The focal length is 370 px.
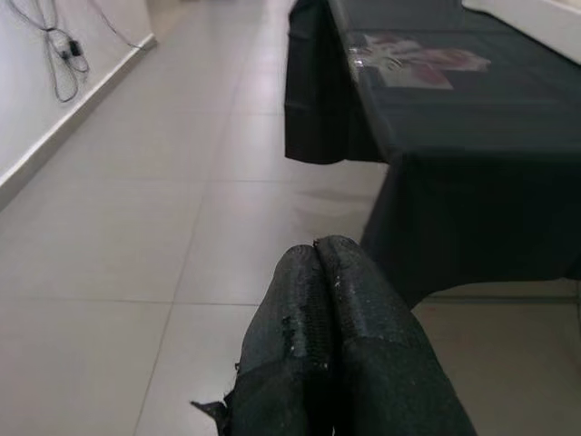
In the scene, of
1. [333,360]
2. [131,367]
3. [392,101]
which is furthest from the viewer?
[131,367]

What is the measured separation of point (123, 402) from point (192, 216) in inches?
25.10

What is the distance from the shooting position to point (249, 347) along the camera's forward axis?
6.6 centimetres

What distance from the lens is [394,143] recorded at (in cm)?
36.3

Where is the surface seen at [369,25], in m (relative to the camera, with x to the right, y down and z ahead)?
(0.133, -0.352, 0.682)

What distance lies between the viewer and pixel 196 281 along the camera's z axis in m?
1.076

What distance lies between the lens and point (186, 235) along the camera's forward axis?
1224mm

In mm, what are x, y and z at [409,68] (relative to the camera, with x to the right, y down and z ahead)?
(158, -207, 518)

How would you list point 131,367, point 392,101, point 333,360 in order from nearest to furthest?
point 333,360 → point 392,101 → point 131,367

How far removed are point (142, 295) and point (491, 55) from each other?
38.32 inches

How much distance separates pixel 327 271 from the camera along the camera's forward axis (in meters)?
0.079

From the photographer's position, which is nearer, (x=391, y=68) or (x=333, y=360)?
(x=333, y=360)

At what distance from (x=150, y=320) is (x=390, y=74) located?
0.828 meters

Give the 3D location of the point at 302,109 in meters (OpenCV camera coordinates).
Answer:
(0.018, -0.302, 1.042)

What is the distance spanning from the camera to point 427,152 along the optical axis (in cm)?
35.0

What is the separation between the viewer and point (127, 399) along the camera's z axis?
814 mm

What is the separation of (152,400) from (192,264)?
0.402m

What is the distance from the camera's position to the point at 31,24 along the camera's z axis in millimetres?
1242

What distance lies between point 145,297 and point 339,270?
3.467 feet

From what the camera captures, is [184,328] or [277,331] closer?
[277,331]

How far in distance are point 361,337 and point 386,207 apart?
0.330 metres

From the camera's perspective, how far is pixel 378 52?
1.872 feet
